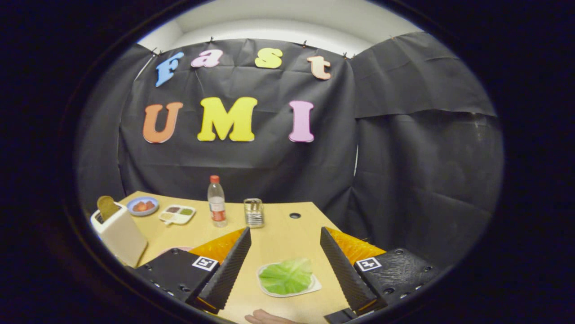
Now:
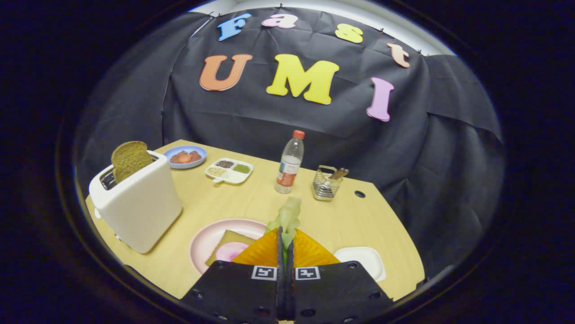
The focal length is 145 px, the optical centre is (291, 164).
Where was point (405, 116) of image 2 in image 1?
[333, 129]
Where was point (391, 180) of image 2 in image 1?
[337, 192]
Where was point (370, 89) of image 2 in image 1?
[290, 115]
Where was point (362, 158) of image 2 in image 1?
[298, 181]
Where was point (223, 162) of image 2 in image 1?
[171, 208]
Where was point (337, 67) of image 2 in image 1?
[255, 101]
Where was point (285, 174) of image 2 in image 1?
[214, 212]
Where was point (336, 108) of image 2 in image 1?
[260, 142]
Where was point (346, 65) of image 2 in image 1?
[265, 96]
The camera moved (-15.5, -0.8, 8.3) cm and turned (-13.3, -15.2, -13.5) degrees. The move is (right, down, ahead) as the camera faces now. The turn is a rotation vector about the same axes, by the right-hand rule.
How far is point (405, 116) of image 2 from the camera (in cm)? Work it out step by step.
Same point in image 1: (333, 129)
Lens distortion: too large to triangulate
Estimated depth ≈ 64.4 cm
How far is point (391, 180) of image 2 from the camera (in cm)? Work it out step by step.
Same point in image 1: (337, 192)
Lens distortion: too large to triangulate
Estimated depth ≈ 80.1 cm
